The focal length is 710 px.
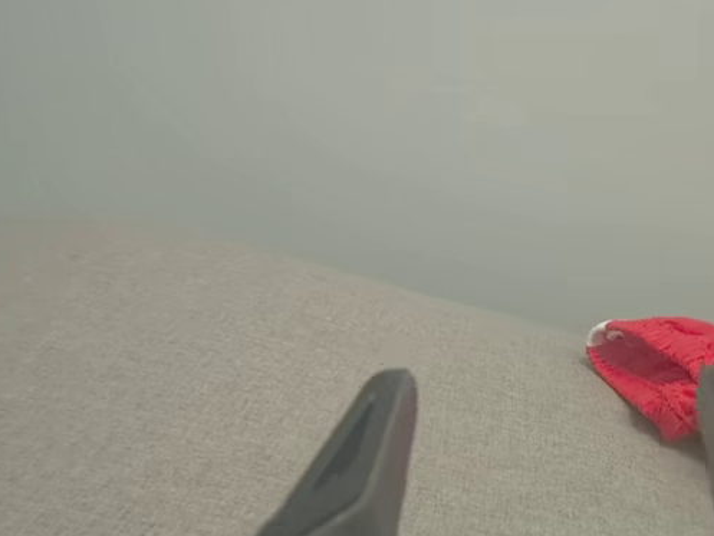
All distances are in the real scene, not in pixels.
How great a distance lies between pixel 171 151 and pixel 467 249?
28.4cm

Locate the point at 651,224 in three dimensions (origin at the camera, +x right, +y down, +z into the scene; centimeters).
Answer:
(27.4, -4.2, 63.9)

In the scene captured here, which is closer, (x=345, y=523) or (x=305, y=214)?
(x=345, y=523)

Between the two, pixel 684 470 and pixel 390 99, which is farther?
pixel 390 99

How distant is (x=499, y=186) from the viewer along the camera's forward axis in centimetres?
66.2

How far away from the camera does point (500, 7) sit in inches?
23.47

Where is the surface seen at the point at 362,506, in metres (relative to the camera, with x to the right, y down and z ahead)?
(0.001, 0.028, 0.084)

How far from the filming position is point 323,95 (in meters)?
0.667

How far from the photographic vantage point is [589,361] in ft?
1.264

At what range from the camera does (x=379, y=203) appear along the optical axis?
27.51 inches

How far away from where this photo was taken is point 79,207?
0.774 metres

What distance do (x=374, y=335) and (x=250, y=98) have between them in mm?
373

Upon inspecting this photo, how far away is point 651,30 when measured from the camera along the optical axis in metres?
0.569

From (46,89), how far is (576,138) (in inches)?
18.69

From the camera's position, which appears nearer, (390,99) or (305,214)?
(390,99)

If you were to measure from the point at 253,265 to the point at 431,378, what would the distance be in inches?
5.47

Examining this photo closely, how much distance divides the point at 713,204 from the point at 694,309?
4.47 inches

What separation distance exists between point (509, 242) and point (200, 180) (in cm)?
29.3

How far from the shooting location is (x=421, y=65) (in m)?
0.634

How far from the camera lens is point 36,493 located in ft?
0.851

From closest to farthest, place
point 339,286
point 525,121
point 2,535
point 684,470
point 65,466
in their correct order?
1. point 2,535
2. point 65,466
3. point 684,470
4. point 339,286
5. point 525,121

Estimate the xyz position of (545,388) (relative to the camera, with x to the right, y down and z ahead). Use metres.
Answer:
(0.092, 0.062, 0.350)

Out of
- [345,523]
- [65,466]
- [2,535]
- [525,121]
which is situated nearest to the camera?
[345,523]
